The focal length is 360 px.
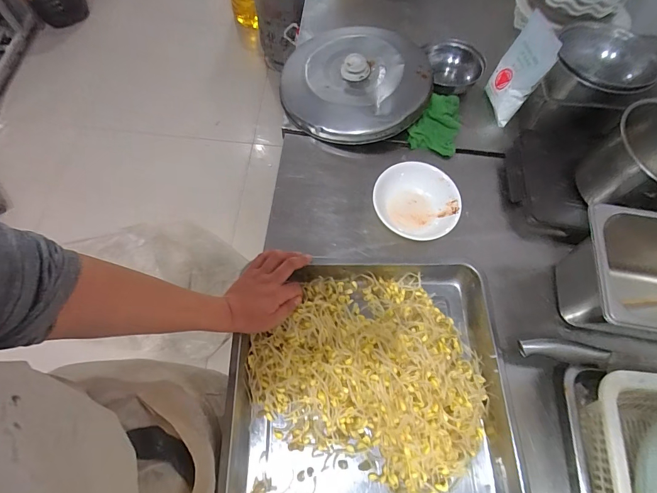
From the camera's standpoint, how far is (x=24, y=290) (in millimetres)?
281

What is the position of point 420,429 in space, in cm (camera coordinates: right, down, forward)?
(12.8, 25.5, 49.4)

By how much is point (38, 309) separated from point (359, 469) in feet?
1.416

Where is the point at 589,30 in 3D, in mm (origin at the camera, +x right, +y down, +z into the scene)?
(552, -457, 752)

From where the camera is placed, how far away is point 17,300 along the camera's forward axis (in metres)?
0.277

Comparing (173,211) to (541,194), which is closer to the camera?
(541,194)

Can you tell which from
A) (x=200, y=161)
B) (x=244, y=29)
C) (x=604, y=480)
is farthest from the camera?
(x=244, y=29)

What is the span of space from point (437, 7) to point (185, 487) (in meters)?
1.338

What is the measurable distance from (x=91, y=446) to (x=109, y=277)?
0.597ft

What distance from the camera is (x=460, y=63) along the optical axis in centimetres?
85.4

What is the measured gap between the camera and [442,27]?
3.867 ft

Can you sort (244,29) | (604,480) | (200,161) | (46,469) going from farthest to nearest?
1. (244,29)
2. (200,161)
3. (604,480)
4. (46,469)

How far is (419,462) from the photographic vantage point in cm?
48.3

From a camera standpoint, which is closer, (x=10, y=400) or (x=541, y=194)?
(x=10, y=400)

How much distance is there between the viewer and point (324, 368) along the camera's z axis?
0.515 m

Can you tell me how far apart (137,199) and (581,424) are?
2.163 metres

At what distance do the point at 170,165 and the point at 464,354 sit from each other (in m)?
1.856

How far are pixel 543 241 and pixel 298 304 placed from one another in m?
0.486

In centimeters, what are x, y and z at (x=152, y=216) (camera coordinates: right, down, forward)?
(-99.6, -17.2, 200.9)

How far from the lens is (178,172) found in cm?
193.8

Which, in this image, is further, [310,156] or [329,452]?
[310,156]

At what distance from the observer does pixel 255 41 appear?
2.405 m

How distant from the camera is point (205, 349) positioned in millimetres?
1331
